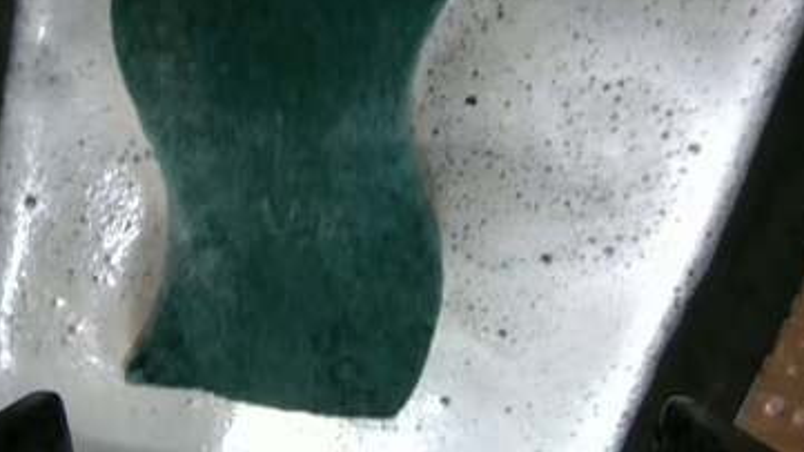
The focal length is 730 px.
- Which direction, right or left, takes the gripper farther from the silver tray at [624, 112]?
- Left.
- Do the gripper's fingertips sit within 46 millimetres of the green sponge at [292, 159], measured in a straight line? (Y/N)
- N.
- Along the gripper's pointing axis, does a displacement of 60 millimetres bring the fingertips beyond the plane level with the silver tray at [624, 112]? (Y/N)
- N.
